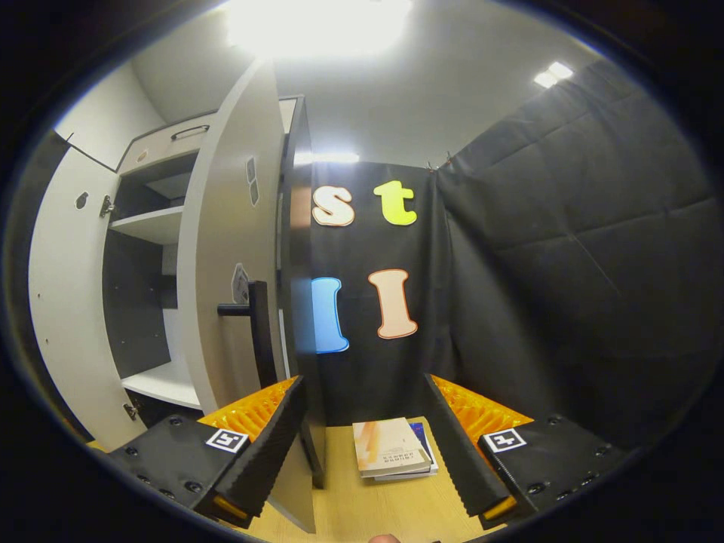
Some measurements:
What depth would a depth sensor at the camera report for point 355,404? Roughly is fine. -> 78 centimeters
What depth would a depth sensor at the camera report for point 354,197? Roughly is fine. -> 103 centimeters
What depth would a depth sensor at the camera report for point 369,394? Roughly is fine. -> 81 centimeters
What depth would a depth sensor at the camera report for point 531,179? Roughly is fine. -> 59 centimeters
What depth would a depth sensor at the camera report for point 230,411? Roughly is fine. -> 9 centimeters
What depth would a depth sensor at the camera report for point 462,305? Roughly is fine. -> 89 centimeters
